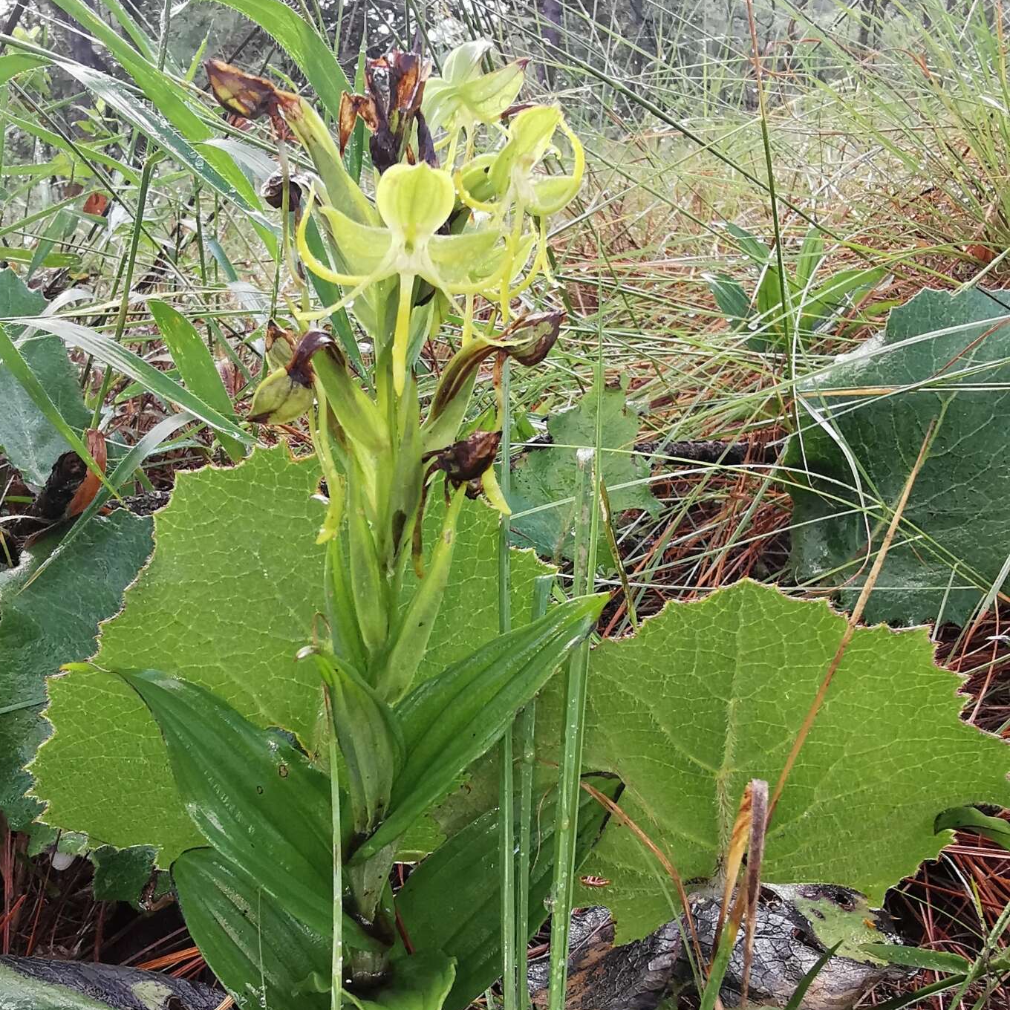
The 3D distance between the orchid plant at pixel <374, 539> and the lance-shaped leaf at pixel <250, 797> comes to 0.075 m.
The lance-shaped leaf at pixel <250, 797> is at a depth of 0.330 m.
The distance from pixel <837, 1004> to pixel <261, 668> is 0.193 m.
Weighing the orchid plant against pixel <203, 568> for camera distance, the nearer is the orchid plant.
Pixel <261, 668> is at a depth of 0.384 m.
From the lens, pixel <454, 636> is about 0.392 m away.
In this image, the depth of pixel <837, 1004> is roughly 0.375 m.
